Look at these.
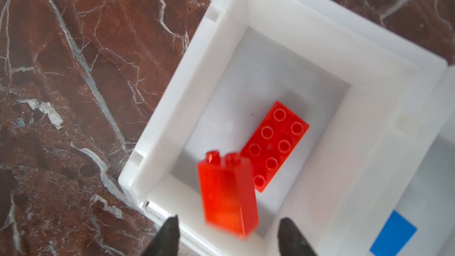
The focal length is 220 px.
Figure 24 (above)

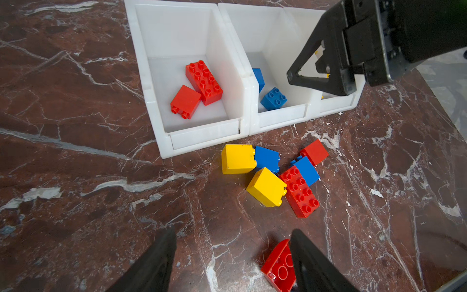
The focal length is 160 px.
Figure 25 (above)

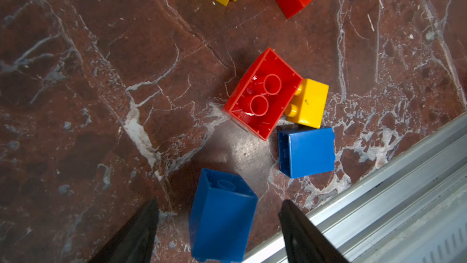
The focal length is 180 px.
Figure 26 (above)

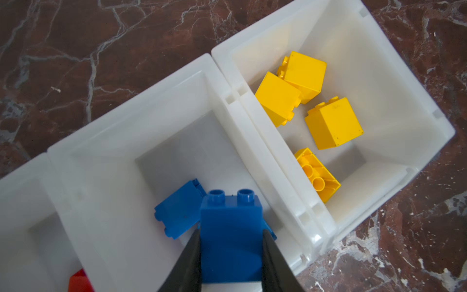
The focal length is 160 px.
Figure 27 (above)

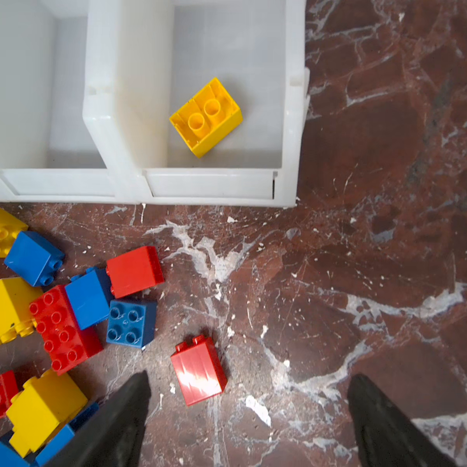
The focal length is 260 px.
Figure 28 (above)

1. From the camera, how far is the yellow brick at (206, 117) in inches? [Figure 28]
8.3 inches.
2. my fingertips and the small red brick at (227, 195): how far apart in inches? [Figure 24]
1.3 inches.
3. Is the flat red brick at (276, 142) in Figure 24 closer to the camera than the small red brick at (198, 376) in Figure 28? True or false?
True.
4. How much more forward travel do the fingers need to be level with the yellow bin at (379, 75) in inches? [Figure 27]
3.1 inches.
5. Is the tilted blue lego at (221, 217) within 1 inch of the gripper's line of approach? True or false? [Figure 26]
True.
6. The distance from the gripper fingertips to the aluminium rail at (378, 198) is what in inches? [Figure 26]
6.8 inches.
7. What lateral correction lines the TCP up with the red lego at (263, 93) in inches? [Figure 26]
Right: 1.2 inches.
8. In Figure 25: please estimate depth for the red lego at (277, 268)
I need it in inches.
7.6 inches.
